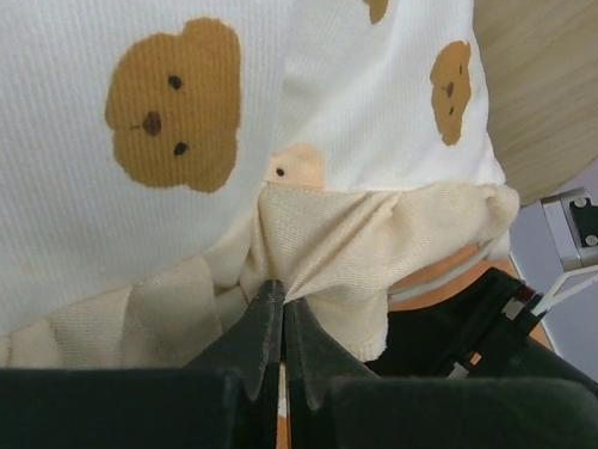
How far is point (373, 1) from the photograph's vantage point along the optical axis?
137 millimetres

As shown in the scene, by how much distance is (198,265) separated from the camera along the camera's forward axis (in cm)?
12.3

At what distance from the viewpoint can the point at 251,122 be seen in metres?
0.116

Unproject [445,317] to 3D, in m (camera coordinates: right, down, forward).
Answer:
(0.080, 0.051, 0.256)

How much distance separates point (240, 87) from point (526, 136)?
190 mm

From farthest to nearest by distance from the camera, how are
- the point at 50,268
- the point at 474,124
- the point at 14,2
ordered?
1. the point at 474,124
2. the point at 50,268
3. the point at 14,2

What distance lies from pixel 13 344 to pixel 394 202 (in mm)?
117

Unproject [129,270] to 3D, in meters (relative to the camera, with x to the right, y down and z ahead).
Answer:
(-0.041, 0.011, 0.111)

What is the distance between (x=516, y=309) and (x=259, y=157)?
171 mm

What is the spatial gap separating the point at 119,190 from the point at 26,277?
26 millimetres

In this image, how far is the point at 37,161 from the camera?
0.087m

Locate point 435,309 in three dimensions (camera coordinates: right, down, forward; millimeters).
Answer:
(76, 48, 261)

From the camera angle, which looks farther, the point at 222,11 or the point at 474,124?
the point at 474,124

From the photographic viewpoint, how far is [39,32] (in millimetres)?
80

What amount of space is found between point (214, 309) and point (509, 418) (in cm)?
10.3

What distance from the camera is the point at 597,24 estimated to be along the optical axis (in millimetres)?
214

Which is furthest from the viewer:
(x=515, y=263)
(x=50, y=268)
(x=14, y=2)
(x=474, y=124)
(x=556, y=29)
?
(x=515, y=263)

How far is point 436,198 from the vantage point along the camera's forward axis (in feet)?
0.564

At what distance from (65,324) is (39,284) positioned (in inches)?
0.43

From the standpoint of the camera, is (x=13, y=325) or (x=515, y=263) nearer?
(x=13, y=325)

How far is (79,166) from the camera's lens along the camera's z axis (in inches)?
3.64

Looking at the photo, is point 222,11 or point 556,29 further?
point 556,29

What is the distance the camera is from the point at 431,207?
0.166m
